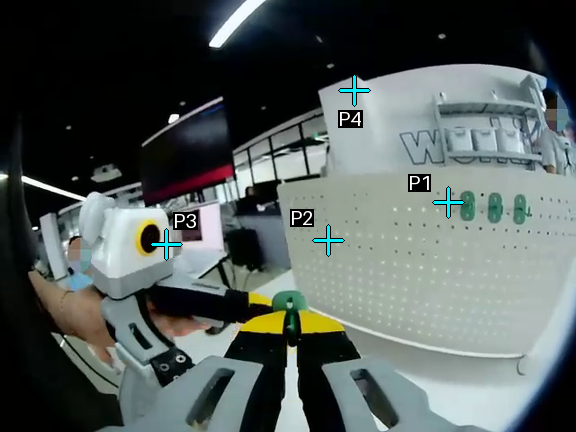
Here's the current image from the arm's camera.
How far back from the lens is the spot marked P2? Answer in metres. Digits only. 0.412
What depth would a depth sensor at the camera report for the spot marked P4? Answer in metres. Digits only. 2.149
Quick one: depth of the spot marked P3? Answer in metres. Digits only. 0.136
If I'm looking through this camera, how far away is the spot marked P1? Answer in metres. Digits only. 0.213
